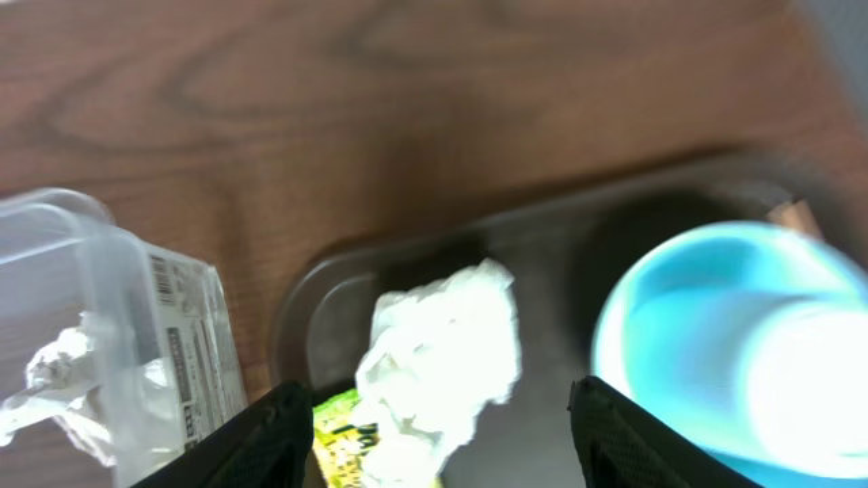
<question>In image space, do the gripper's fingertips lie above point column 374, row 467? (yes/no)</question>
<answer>Yes.</answer>
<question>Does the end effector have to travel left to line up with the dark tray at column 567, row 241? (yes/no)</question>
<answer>no</answer>
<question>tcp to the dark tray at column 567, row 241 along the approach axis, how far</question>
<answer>Approx. 0.14m.</answer>
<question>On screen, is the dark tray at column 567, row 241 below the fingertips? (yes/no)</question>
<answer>No.</answer>
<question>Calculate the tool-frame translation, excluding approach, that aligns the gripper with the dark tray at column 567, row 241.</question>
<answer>0.07m right; 0.03m down.</answer>
